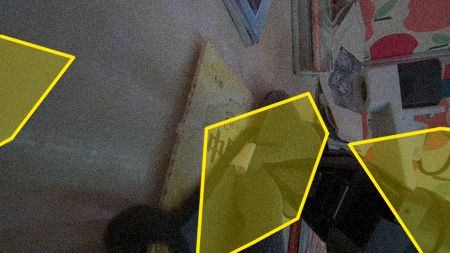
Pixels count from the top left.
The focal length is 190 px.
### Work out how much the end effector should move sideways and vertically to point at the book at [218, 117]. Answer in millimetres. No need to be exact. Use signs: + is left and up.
(+14, +33)

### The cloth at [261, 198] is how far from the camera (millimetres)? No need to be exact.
138

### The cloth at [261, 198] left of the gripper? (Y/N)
N

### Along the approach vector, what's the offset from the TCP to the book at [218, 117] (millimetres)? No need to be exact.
66

